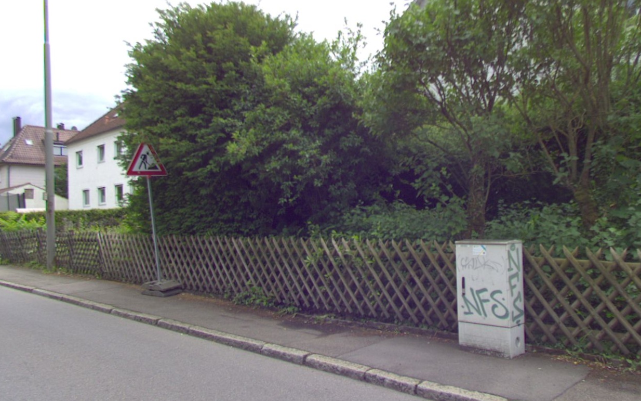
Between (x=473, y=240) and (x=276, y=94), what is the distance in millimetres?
3656

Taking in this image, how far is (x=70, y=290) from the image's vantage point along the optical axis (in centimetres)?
1055

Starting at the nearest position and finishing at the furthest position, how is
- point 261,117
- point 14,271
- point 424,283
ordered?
point 424,283, point 261,117, point 14,271

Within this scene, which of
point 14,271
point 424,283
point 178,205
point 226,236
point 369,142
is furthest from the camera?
point 14,271

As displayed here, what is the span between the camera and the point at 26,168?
5172 cm

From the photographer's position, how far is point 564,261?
16.2ft

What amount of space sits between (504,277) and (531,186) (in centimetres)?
402

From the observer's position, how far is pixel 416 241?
6606mm

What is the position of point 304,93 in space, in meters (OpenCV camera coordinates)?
(-0.24, -1.63, 8.14)

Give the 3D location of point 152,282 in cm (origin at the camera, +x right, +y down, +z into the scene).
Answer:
(-356, 169, 1123)

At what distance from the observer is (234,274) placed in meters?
8.56

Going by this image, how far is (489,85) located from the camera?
652cm

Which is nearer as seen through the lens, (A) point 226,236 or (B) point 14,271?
(A) point 226,236

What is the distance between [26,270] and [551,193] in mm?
14125

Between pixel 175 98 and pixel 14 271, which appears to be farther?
pixel 14 271

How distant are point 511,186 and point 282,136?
384 centimetres

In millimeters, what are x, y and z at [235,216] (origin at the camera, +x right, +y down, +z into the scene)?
(-1509, 280, 9264)

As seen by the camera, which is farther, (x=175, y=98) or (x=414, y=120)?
(x=175, y=98)

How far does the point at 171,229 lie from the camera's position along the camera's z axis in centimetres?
1030

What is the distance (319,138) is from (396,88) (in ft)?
6.33

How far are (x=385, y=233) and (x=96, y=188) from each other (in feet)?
111

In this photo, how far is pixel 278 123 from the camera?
7.87 metres

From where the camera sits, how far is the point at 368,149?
7.73m
